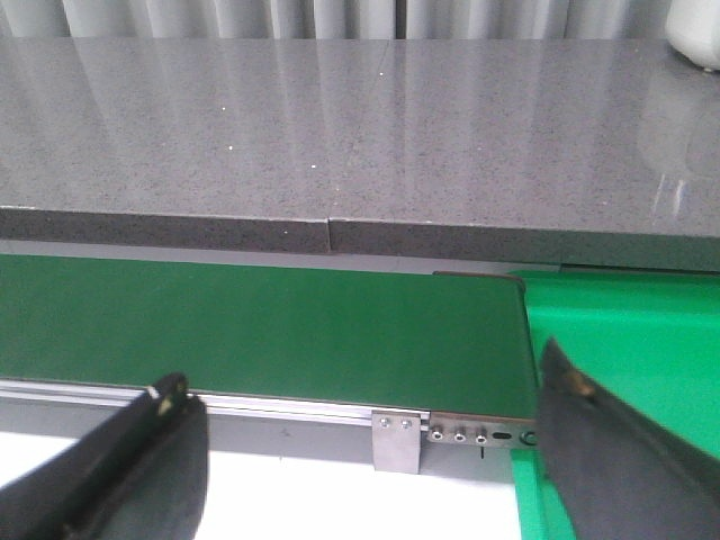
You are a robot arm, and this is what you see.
**Question:** How far back from the lens is pixel x=141, y=83?
**Answer:** 86.0 centimetres

**Question:** pixel x=512, y=381 vs pixel x=396, y=266, which is further away
**Answer:** pixel x=396, y=266

**Question:** Pixel x=556, y=225 is how far from the camera?
**Answer:** 50.4 centimetres

**Question:** What is the true 3D distance from pixel x=556, y=225 to pixel x=601, y=232?
**Answer:** 3.8 centimetres

